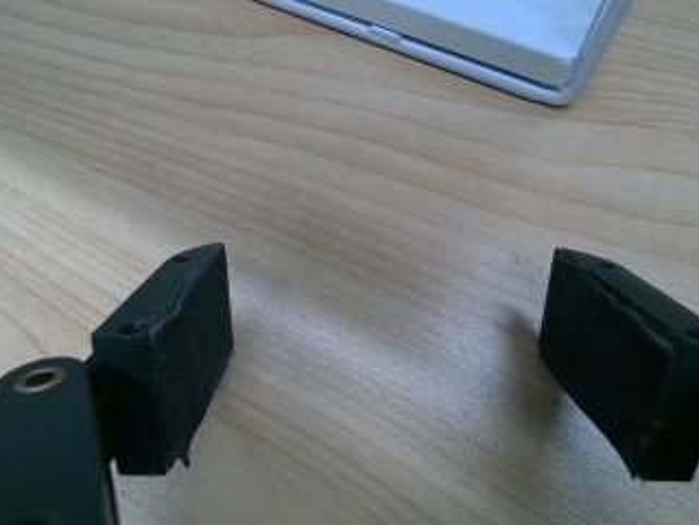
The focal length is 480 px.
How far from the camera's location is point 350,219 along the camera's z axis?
11.9 cm

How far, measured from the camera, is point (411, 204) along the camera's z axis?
12.1 centimetres

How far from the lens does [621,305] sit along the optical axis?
7.0cm

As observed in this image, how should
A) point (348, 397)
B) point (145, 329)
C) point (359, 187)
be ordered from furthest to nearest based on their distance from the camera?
point (359, 187), point (348, 397), point (145, 329)

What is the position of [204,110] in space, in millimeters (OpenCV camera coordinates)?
(-42, -44, 137)

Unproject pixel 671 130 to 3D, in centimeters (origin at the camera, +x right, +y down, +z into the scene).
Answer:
(9.2, -3.8, 13.4)

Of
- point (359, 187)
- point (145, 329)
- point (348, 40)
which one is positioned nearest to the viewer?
point (145, 329)

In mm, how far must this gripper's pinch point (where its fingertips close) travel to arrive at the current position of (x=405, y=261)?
8

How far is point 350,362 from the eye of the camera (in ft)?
0.335

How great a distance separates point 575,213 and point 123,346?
0.108 meters

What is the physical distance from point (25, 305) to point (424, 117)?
112mm

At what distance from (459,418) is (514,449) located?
1.2 centimetres

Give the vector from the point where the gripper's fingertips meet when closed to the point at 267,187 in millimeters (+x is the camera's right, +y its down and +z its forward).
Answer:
(-30, -26, 12)

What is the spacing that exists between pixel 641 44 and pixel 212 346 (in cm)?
16.1

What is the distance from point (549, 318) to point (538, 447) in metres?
0.026

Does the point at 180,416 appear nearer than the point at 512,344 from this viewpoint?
Yes

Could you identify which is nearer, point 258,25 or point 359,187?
point 359,187

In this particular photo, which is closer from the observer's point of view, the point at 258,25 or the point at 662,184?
the point at 662,184

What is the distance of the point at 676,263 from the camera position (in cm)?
11.4

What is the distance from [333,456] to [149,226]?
0.071 metres

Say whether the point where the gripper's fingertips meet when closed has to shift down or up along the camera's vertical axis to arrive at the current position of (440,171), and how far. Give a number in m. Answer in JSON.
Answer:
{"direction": "up", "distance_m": 0.031}

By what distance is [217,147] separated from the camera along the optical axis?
0.426ft

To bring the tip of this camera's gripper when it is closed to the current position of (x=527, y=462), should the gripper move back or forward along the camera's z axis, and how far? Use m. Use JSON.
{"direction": "back", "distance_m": 0.020}

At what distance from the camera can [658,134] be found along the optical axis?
134mm

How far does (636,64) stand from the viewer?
5.80 inches

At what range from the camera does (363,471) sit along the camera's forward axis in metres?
0.092

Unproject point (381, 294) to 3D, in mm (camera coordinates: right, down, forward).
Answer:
(7, 7, 110)
